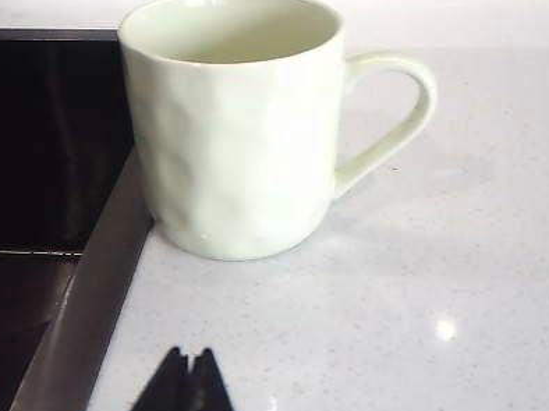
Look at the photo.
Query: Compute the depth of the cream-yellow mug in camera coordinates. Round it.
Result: 23 cm
